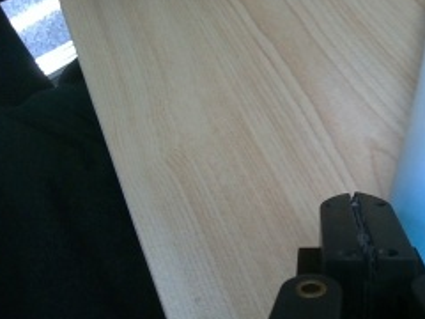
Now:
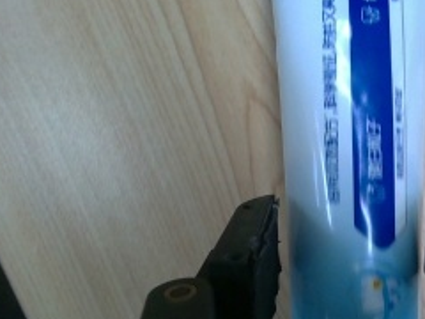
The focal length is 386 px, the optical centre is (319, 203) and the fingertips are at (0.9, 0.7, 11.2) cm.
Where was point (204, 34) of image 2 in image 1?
[330, 112]
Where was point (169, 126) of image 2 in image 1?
[308, 181]
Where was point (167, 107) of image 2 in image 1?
[306, 167]
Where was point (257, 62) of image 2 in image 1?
[376, 123]
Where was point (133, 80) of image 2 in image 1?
[278, 153]
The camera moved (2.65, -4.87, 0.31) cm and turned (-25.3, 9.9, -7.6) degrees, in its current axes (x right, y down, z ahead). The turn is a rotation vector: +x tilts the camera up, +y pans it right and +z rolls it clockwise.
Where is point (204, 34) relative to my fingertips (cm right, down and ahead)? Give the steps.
In image 1: (330, 112)
Lens distortion: small
Without the rotation = (330, 112) rotated by (25.3, -9.9, 7.6) degrees = (285, -108)
Shift in y = -108 − 34 = -142 px
Pixels from centre = -108 − 203 = -311 px
Depth = (focal length × move down − pixels from centre × move ahead) ÷ shift = (386 × (-4.87) − (-311) × 0.31) ÷ (-142) = (-1879.82 − (-96.41)) ÷ (-142) = -1783.41 ÷ (-142) = 12.6 cm
Right of the camera = (x − centre x) × depth ÷ focal length = (204 − 319) × 12.6 ÷ 386 = -3.8 cm
Down from the camera = (y − centre y) × depth ÷ focal length = (34 − 203) × 12.6 ÷ 386 = -5.5 cm
From the fingertips = (right, down, depth) − fingertips = (-3.8, -5.5, 12.6) − (0.9, 0.7, 11.2) = (-4.7, -6.2, 1.4) cm
If I closed now, would that point be between the fingertips? no
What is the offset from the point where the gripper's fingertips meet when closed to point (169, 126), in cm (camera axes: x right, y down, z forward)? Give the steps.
In image 1: (308, 181)
Lens distortion: small
Without the rotation = (308, 181) rotated by (25.3, -9.9, 7.6) degrees = (249, -16)
Shift in y = -16 − 126 = -142 px
Pixels from centre = -16 − 203 = -219 px
Depth = (focal length × move down − pixels from centre × move ahead) ÷ shift = (386 × (-4.87) − (-219) × 0.31) ÷ (-142) = (-1879.82 − (-67.89)) ÷ (-142) = -1811.93 ÷ (-142) = 12.8 cm
Right of the camera = (x − centre x) × depth ÷ focal length = (169 − 319) × 12.8 ÷ 386 = -5.0 cm
Down from the camera = (y − centre y) × depth ÷ focal length = (126 − 203) × 12.8 ÷ 386 = -2.6 cm
From the fingertips = (right, down, depth) − fingertips = (-5.0, -2.6, 12.8) − (0.9, 0.7, 11.2) = (-5.9, -3.3, 1.6) cm
If I closed now, would that point be between the fingertips? no
